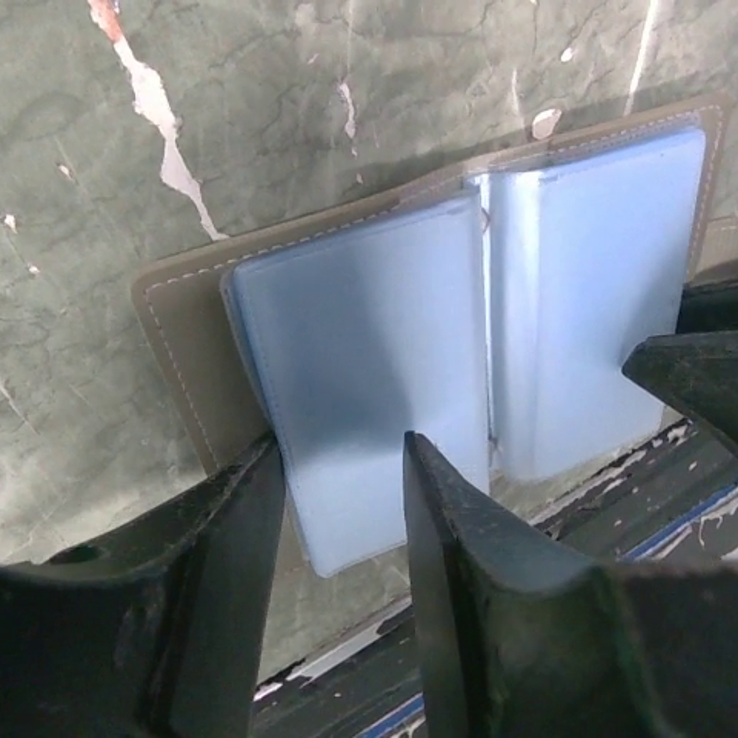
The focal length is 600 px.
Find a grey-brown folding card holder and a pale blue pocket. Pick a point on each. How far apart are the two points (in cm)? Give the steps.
Grey-brown folding card holder: at (185, 323), depth ≈ 13.0 cm
Pale blue pocket: at (369, 369), depth ≈ 14.1 cm
Gap in the image plane ≈ 4.1 cm
Depth gap = 14.1 - 13.0 = 1.1 cm
Straight-line distance = √(gap in the image plane² + depth gap²) = √(4.1² + 1.1²) = 4.2 cm
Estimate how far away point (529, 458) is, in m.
0.182
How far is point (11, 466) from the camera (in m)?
0.128
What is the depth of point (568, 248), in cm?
14.8
